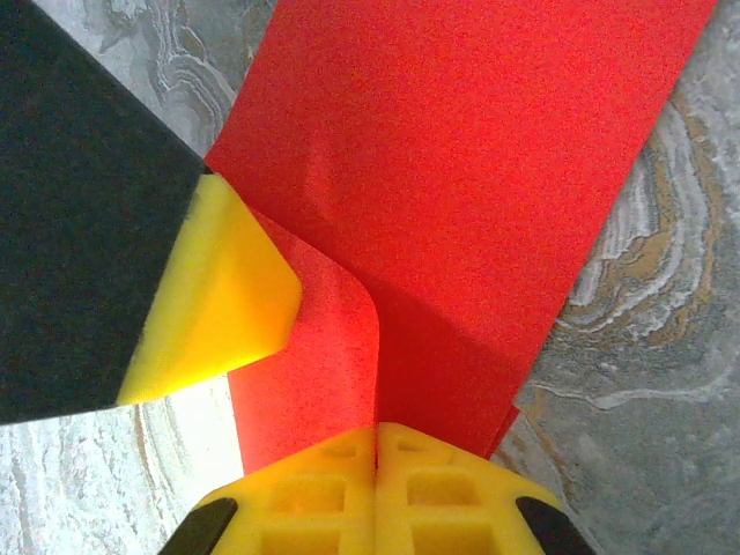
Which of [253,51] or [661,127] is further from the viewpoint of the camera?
[253,51]

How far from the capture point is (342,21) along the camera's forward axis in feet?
0.370

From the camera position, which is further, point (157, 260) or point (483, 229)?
point (483, 229)

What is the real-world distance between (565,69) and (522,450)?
0.246 feet

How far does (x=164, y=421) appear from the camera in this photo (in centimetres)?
12.3

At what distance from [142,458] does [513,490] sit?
105 mm

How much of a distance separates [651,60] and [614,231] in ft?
0.107

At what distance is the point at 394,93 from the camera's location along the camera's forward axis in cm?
10.5

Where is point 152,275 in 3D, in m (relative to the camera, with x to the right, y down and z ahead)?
(-0.030, 0.000, 0.062)

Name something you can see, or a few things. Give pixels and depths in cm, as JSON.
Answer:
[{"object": "sheet", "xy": [486, 174], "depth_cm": 9.3}]

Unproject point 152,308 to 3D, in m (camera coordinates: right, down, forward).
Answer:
(-0.031, 0.004, 0.063)

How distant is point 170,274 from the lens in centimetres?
6.4

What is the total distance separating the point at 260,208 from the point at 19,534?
0.429ft

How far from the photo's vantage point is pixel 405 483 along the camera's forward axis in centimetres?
6.9

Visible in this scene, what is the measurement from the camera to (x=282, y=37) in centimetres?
12.0

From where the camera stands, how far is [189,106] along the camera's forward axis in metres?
0.133

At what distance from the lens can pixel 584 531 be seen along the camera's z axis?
0.080m

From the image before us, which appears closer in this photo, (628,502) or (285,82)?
(628,502)
